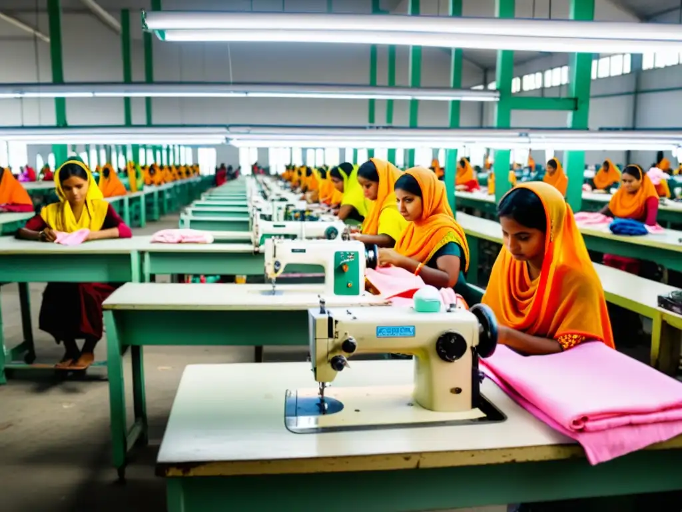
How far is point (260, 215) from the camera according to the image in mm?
4840

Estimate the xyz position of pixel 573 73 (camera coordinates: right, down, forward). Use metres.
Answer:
(2.21, -1.73, 5.97)

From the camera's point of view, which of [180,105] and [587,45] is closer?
[587,45]

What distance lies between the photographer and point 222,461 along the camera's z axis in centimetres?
125

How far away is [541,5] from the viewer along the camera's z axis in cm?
1325

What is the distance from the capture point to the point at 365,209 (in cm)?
582

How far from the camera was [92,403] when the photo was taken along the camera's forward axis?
352cm

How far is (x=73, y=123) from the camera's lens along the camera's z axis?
2008cm

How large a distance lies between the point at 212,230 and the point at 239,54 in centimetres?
1603

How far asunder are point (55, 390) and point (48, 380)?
0.63 feet

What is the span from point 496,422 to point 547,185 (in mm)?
819

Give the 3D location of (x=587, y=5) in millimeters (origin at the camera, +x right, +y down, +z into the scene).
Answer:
(2051, -2079, 5227)

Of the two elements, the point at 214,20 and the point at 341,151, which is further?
the point at 341,151

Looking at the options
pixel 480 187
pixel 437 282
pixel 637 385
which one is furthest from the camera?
pixel 480 187

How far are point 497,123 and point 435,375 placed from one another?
4743 mm

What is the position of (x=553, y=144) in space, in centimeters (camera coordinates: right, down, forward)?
(153, -80, 453)

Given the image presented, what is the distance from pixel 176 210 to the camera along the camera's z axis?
53.9ft

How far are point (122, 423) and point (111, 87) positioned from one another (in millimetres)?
2682

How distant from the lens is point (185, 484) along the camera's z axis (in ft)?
4.26

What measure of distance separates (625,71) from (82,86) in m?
15.8

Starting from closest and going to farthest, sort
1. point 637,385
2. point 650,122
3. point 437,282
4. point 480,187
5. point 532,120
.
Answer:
point 637,385 → point 437,282 → point 480,187 → point 650,122 → point 532,120

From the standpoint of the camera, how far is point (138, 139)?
15.5ft
